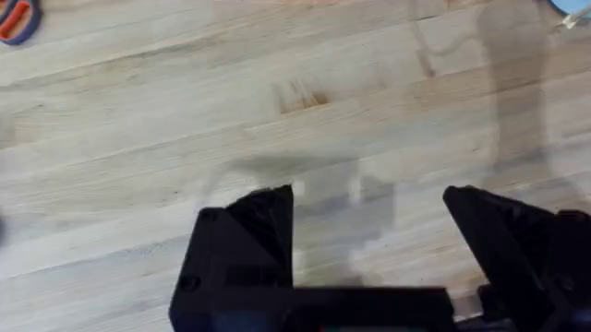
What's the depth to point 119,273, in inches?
19.2 inches, roughly.
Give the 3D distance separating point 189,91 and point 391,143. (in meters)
Around 0.308 meters.
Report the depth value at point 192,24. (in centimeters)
Roughly 50.0 centimeters from the viewpoint.
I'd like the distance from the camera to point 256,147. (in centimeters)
Estimated at 49.6 centimeters.
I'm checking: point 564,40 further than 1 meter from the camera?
no
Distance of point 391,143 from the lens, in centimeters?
It's 50.0 centimeters away.
